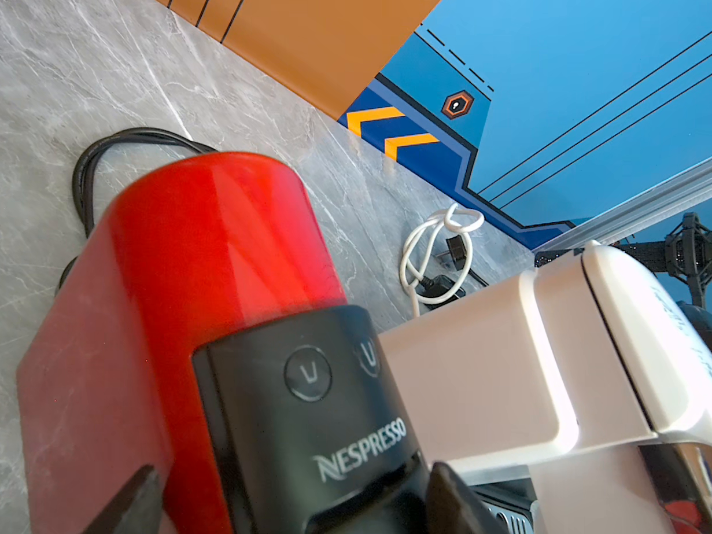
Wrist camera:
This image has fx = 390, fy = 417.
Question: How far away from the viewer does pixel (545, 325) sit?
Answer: 23.9 cm

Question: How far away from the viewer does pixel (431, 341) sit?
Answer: 28.3 cm

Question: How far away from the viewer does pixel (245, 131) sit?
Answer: 42.4 cm

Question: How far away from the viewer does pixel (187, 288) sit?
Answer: 9.4 cm

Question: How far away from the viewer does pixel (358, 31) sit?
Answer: 51.8 cm

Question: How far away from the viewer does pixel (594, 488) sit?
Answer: 20.8 cm

